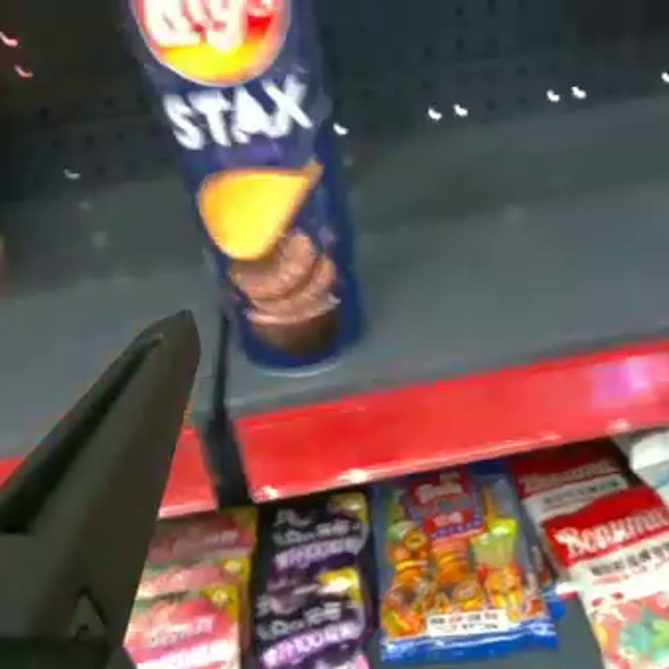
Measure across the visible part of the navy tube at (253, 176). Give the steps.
Physical size ≈ 6.1 cm
Endpoints: (191, 188), (340, 160)
Size in the image = √((340 - 191)² + (188 - 160)²) = 152 px
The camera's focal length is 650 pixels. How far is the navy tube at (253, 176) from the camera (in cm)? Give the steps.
Depth = focal length · physical size / size in the image = 650 · 6.1 / 152 = 26.1 cm
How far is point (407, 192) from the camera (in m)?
0.452
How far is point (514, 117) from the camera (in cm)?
53.6
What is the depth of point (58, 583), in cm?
7.2
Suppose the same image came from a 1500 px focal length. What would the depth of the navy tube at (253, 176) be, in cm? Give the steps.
Depth = focal length · physical size / size in the image = 1500 · 6.1 / 152 = 60.2 cm
